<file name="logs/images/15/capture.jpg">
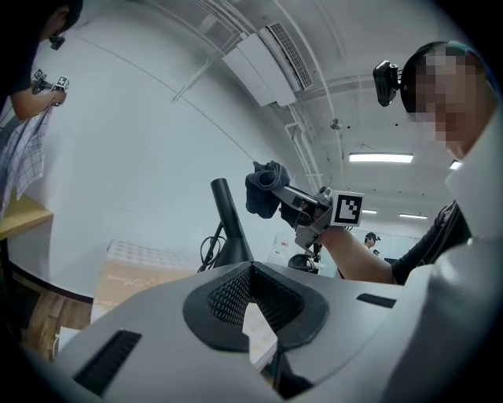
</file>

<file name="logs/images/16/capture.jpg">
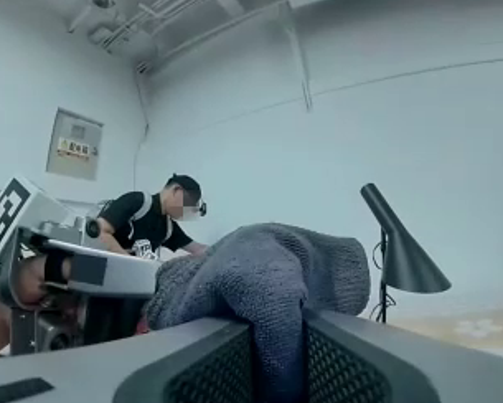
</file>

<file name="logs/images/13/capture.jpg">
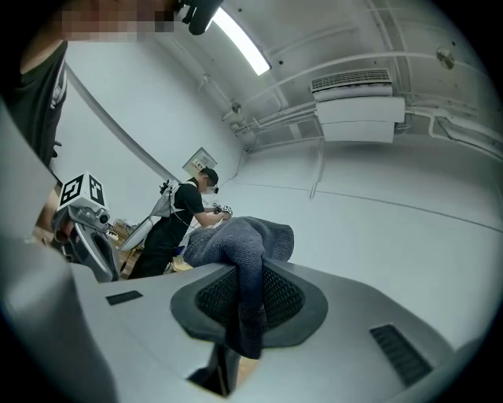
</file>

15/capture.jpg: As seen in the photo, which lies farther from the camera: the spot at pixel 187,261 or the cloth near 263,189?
spot at pixel 187,261
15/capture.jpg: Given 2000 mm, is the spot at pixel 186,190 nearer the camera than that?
Yes.
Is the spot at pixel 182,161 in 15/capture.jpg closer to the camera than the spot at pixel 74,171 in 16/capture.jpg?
Yes.
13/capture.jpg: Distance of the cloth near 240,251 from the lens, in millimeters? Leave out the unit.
87
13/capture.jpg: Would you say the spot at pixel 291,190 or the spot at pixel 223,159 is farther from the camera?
spot at pixel 223,159
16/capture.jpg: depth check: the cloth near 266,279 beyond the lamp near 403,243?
No.
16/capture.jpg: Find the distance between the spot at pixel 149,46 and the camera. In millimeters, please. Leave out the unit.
2280
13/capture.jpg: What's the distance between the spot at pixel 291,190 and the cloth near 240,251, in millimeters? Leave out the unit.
1495
